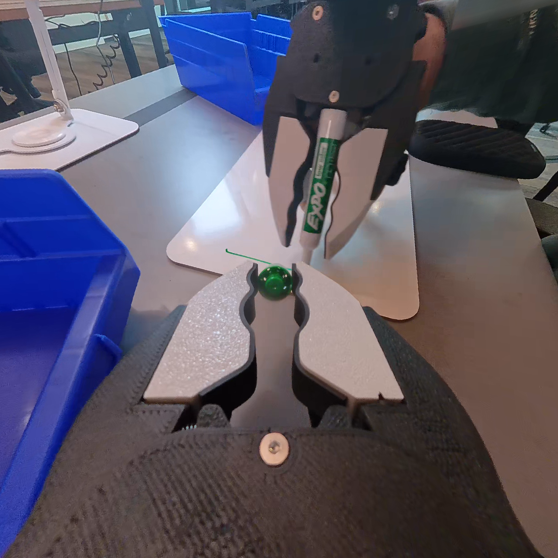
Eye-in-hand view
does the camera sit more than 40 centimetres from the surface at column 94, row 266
no

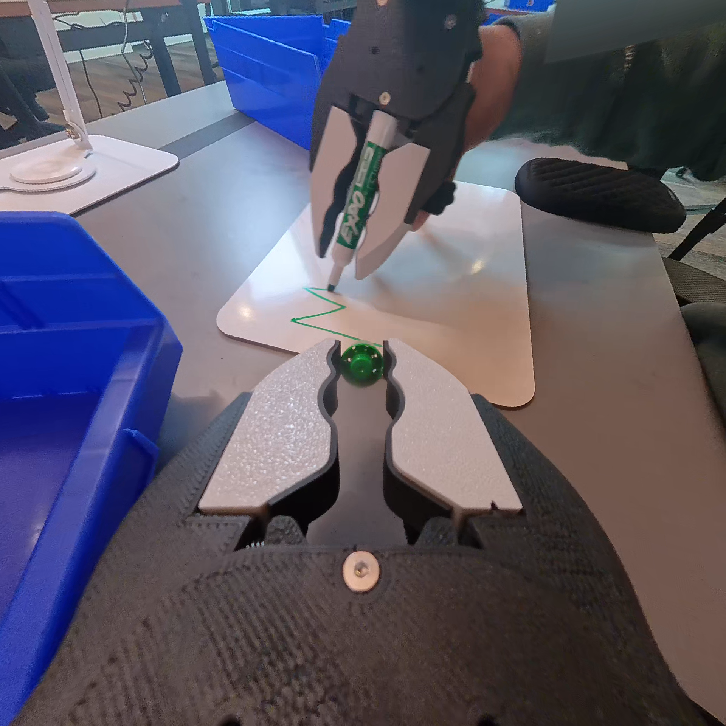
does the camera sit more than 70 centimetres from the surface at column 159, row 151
no

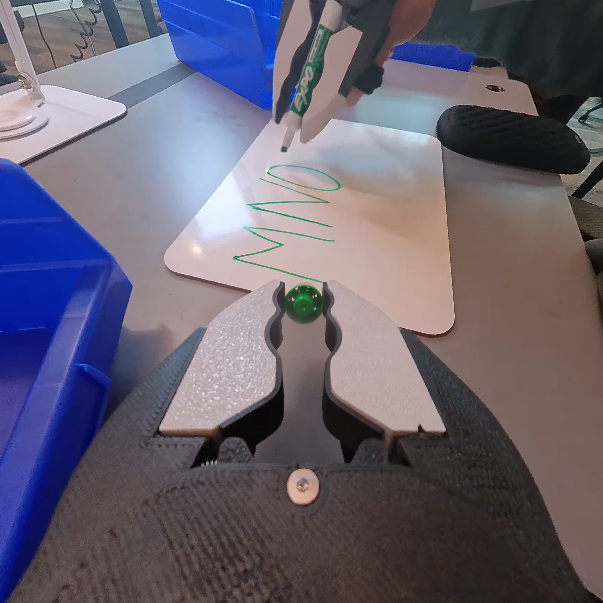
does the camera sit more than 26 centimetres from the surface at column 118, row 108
yes

